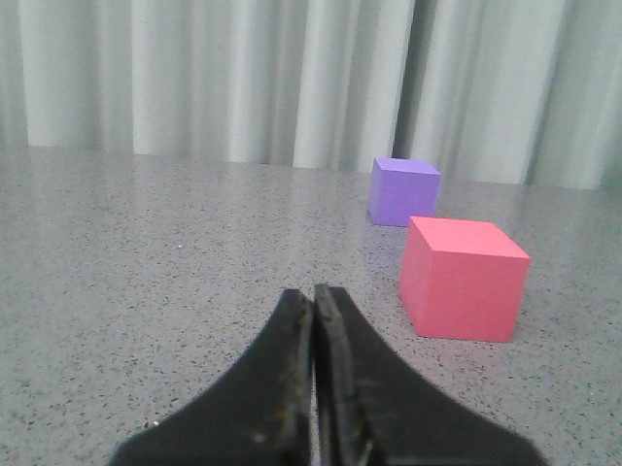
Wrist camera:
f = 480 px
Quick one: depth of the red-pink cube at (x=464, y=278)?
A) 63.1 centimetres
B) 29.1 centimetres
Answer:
B)
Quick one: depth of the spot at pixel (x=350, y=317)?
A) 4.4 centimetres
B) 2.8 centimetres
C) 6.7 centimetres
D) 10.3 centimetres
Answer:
D)
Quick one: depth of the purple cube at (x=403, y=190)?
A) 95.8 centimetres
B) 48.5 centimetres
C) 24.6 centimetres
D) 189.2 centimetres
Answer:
B)
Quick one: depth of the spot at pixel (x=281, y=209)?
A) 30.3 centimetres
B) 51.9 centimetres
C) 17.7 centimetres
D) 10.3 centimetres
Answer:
B)
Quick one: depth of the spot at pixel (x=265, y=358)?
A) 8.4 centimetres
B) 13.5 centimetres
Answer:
A)
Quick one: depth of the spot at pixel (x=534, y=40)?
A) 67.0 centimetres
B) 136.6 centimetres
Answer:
A)
